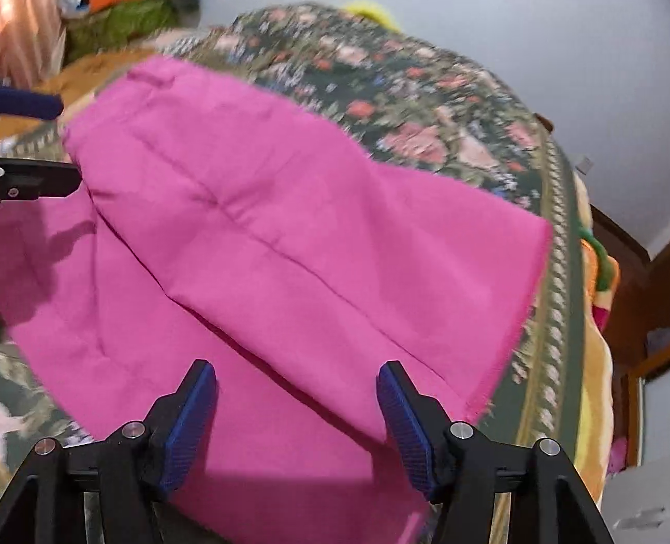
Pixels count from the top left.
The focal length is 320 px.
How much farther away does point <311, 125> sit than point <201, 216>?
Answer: approx. 4.6 cm
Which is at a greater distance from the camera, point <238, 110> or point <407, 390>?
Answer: point <238, 110>
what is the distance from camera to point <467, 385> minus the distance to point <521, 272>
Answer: approx. -3.9 cm
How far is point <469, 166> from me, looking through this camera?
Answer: approx. 29.2 cm
